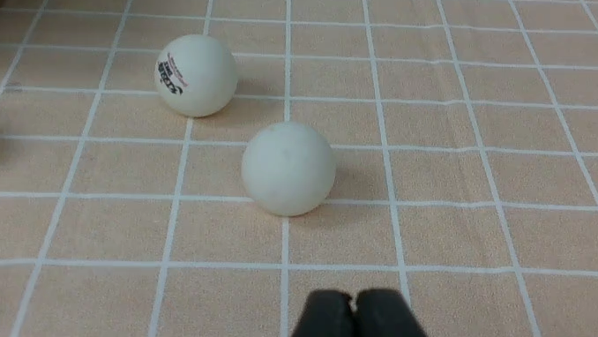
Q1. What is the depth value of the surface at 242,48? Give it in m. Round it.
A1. roughly 0.45 metres

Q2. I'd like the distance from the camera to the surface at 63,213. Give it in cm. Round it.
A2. roughly 34 centimetres

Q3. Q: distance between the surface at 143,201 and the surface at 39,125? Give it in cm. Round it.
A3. roughly 8 centimetres

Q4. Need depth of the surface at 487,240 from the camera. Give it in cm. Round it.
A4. roughly 34 centimetres

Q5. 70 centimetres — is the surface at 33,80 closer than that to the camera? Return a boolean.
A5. true

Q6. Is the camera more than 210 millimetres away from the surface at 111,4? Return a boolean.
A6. true

